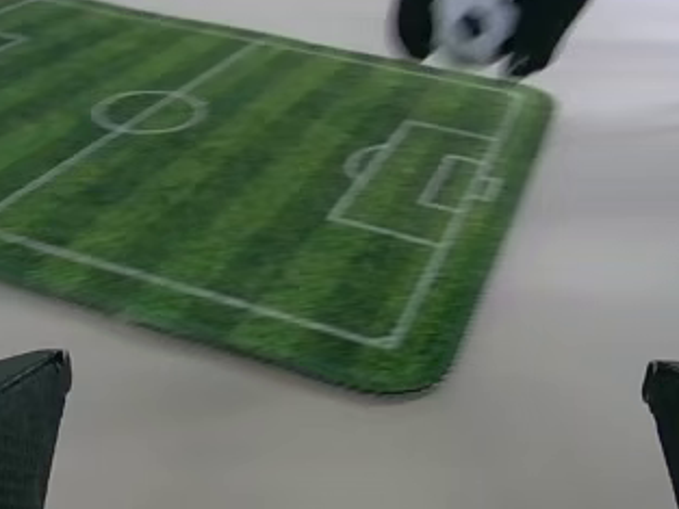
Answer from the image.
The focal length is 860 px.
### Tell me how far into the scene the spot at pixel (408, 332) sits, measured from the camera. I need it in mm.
182mm

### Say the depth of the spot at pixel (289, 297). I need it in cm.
19.0cm

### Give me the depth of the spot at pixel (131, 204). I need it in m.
0.222m

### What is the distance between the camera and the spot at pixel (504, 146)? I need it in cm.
28.1cm

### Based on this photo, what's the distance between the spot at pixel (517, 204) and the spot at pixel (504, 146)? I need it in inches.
1.7in

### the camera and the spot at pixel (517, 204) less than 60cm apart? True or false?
true

